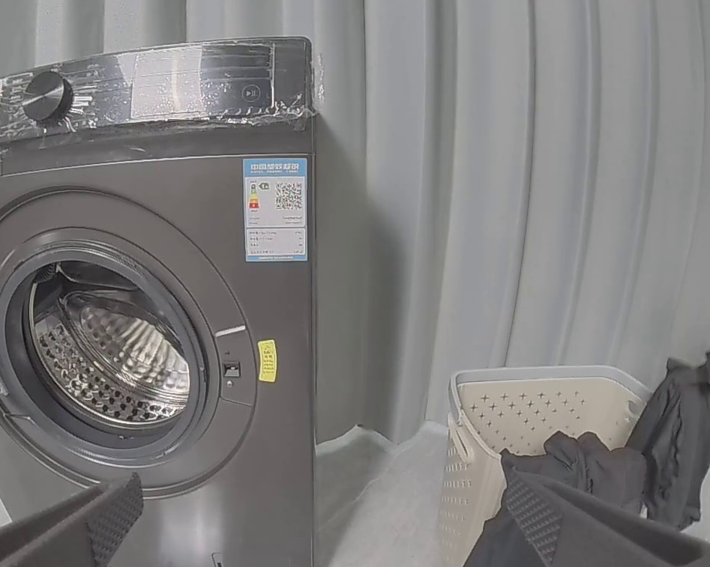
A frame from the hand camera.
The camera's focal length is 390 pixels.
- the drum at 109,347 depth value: 68.8 centimeters
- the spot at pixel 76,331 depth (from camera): 63.3 centimeters
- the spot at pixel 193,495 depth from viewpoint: 49.8 centimeters
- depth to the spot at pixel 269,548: 54.4 centimeters
